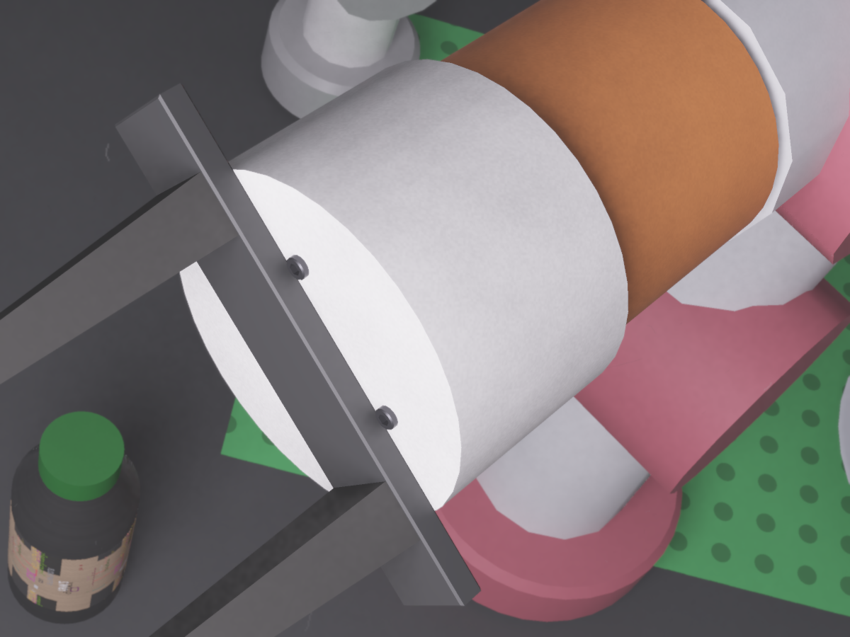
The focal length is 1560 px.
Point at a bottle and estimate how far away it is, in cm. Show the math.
Pixel: (71, 519)
Edge pixels: (9, 513), (135, 521)
Size in pixels = sqrt((135 - 9)^2 + (521 - 513)^2) = 126 px
Physical size ≈ 4.6 cm
Depth = focal length * physical size / size in pixels = 1560 * 4.6 / 126 = 57.0 cm
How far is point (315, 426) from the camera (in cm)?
31.4
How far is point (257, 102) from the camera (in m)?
0.815
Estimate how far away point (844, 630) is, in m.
0.736
